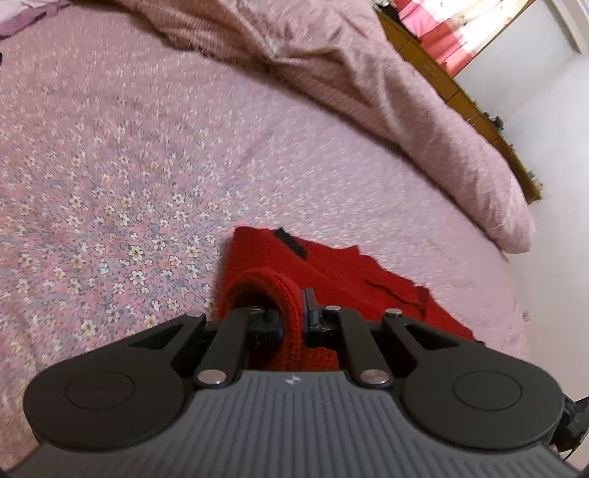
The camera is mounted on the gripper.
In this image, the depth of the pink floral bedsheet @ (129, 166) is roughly 0.22 m.
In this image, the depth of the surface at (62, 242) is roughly 0.15 m.
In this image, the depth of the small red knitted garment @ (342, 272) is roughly 0.29 m.
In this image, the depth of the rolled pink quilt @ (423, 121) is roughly 0.52 m.
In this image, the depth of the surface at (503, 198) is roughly 0.68 m.
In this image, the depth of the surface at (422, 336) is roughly 0.08 m.
